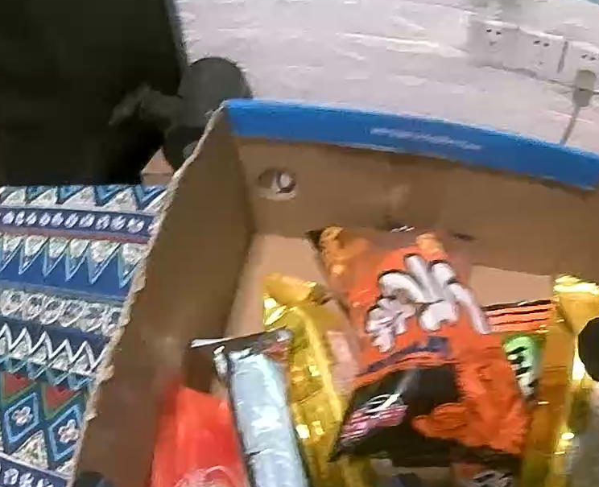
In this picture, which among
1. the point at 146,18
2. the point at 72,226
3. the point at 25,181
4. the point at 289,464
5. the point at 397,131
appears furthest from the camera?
the point at 146,18

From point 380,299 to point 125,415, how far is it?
117mm

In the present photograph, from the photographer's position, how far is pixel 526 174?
0.815 ft

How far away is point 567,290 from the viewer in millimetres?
186

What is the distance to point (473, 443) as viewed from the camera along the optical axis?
7.33 inches

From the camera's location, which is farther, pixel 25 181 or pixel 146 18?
pixel 146 18

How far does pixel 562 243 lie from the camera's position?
0.914 ft

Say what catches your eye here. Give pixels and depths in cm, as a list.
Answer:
- silver packet [282, 476]: 18.5 cm
- cardboard box [411, 140]: 25.0 cm

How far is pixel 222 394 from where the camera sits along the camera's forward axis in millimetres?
220

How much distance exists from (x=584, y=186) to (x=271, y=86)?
0.70m

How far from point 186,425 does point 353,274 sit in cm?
10.8

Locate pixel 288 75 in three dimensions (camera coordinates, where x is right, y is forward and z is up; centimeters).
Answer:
(-1.3, 84.6, 30.1)

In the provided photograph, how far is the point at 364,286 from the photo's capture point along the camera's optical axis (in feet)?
0.75

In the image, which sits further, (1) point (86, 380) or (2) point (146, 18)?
(2) point (146, 18)

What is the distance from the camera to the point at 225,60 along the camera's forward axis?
82.7cm

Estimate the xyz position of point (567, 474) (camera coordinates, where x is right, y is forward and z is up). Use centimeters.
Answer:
(10.5, 15.3, -8.0)

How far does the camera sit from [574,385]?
163mm

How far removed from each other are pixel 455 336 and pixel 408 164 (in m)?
0.11
